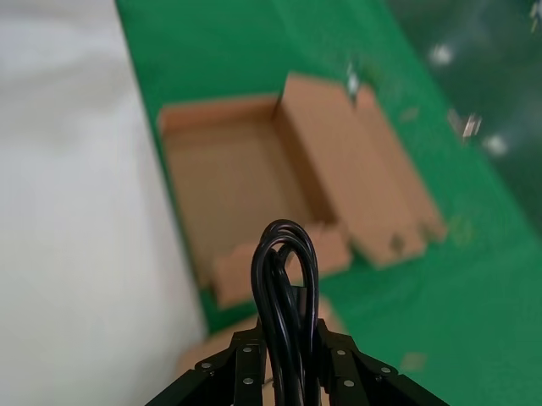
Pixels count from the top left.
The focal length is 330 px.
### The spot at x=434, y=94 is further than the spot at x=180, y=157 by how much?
22.1 centimeters

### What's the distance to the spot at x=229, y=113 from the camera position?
49.1 centimeters

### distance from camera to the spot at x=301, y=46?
63.8 centimeters

